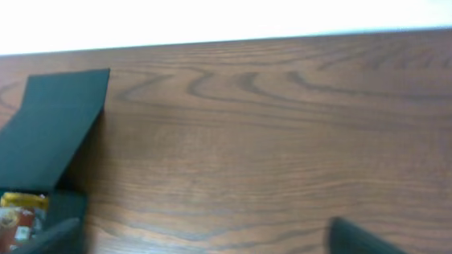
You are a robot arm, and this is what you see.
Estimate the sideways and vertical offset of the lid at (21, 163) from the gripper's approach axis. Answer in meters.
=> The gripper should go 0.292m to the left and 0.133m down.
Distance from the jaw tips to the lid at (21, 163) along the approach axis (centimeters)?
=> Around 29.4cm to go.
